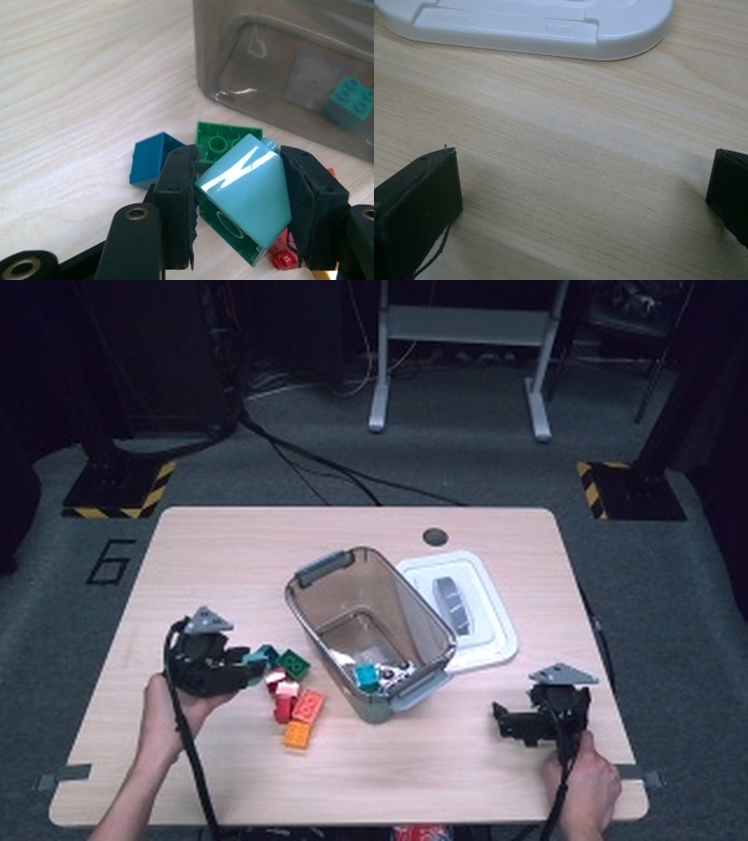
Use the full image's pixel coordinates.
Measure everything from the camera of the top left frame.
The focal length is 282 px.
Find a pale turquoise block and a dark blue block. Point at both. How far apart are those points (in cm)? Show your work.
Pale turquoise block: at (245, 195), depth ~ 9.6 cm
Dark blue block: at (152, 157), depth ~ 18.7 cm
Difference across the image ~ 5.3 cm
Depth difference = 18.7 - 9.6 = 9.1 cm
Straight-line distance = sqrt(difference across the image**2 + depth difference**2) = sqrt(5.3**2 + 9.1**2) = 10.5 cm
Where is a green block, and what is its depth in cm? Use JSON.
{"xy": [219, 138], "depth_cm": 20.2}
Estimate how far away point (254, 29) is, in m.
0.155
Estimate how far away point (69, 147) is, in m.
0.211
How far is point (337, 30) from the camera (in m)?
0.133
